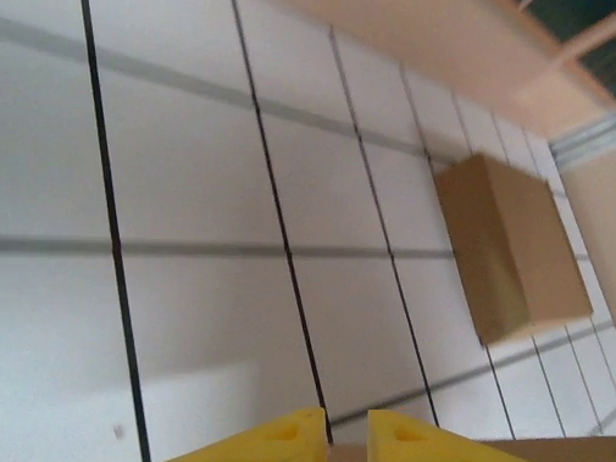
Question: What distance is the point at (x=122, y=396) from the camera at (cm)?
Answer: About 19.5 centimetres.

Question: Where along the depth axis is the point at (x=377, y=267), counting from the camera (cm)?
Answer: About 33.7 centimetres.

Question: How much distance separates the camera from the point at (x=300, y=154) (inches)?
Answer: About 12.8 inches.

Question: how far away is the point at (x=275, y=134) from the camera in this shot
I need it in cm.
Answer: About 31.6 centimetres.

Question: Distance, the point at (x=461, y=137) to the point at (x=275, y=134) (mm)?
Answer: About 282 millimetres.

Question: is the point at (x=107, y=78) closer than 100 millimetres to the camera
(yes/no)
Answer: No.

